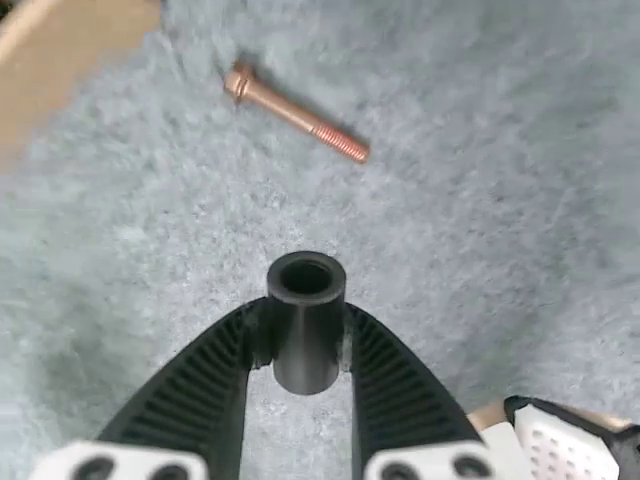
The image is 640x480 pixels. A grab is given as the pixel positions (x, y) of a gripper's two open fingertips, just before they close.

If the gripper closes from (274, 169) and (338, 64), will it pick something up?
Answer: Yes

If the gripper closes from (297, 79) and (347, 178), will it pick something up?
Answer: No

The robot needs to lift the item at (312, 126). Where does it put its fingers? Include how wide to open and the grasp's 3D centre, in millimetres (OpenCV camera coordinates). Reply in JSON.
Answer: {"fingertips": [[284, 146], [321, 86]], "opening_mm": 34, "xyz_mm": [-13, -60, 221]}

